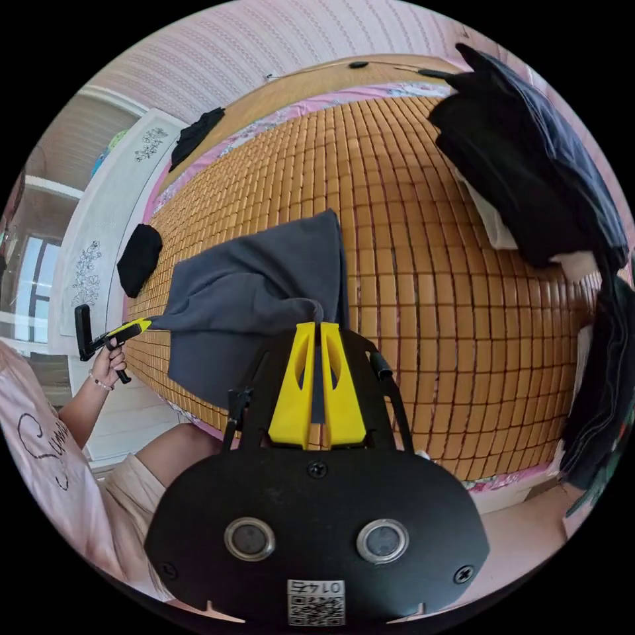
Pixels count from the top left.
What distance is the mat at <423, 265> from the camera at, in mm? 191 mm
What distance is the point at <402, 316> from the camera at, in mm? 196 mm
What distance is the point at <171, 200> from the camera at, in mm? 554 mm
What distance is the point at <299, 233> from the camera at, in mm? 241 mm
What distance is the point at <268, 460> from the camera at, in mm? 45 mm
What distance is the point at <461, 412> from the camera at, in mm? 159 mm
